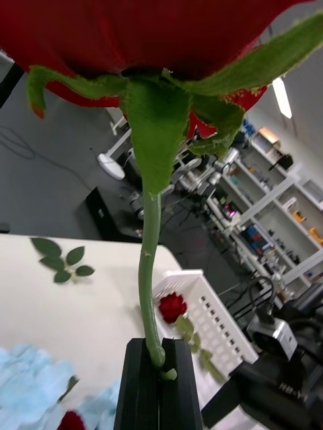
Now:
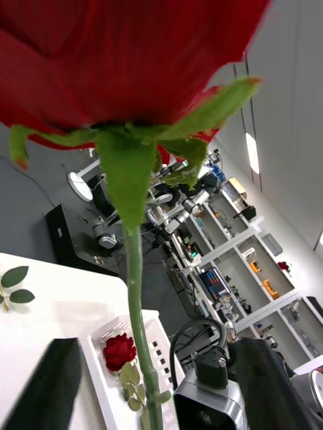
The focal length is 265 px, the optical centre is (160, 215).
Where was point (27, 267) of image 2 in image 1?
[83, 247]
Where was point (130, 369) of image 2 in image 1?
[184, 320]
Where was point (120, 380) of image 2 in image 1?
[177, 330]
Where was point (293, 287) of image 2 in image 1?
out of view
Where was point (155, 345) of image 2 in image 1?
[204, 299]
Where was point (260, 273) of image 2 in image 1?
[305, 222]
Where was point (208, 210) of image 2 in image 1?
[241, 167]
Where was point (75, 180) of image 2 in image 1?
[104, 161]
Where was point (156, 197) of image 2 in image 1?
[185, 163]
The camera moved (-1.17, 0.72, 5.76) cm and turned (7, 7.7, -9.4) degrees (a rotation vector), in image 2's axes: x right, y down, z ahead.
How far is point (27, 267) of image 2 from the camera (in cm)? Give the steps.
Same point in image 1: (83, 247)
Lens distortion: small
Without the rotation = (83, 247) rotated by (-7, -7.7, 9.4) degrees = (33, 266)
Shift in x = 33 - 27 = 6 px, too small to triangulate
Depth by eye ≈ 54.6 cm
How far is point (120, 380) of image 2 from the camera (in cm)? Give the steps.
Same point in image 1: (177, 330)
Lens distortion: too large to triangulate
Depth by eye ≈ 60.2 cm
